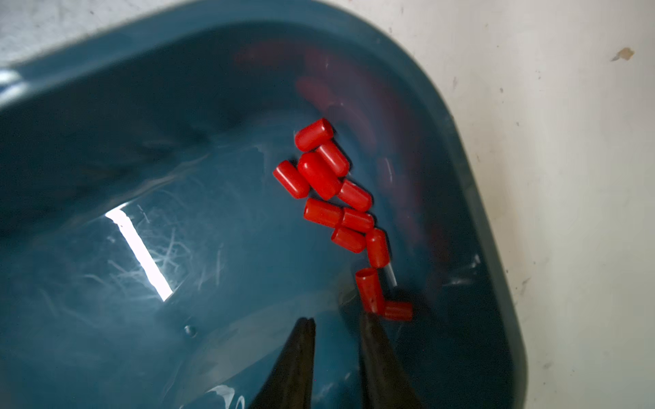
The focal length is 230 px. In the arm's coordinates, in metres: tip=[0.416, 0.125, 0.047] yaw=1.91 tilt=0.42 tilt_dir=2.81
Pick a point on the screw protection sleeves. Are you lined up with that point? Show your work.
Screw protection sleeves: at (325, 177)
Going straight down, the gripper lands at: (314, 290)
Gap right in the picture ≈ 0.004 m
Gap up in the picture ≈ 0.058 m
Picture right, in the arm's axes = (cos(yaw), sin(yaw)) = (cos(1.91), sin(1.91)) = (-0.333, 0.943)
Picture up, in the arm's axes = (-sin(yaw), cos(yaw)) = (-0.943, -0.333)
Move = gap right × picture right + gap up × picture up = 0.004 × (-0.333, 0.943) + 0.058 × (-0.943, -0.333) = (-0.056, -0.016) m
Target = tip + move = (0.416, 0.125) + (-0.056, -0.016) = (0.360, 0.109) m
Distance to move = √((-0.056)² + (-0.016)²) = 0.058 m
Lined up (within 0.02 m)? 0.058 ≥ 0.02, so no
